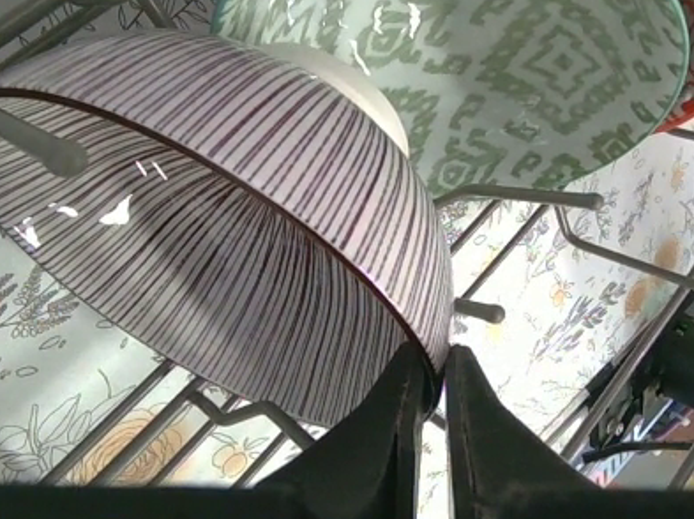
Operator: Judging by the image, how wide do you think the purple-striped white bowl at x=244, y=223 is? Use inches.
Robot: About 3.4 inches.
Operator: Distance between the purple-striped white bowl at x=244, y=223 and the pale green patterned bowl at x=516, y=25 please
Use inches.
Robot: About 4.1 inches.
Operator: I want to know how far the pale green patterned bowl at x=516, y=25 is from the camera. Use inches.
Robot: About 8.4 inches.
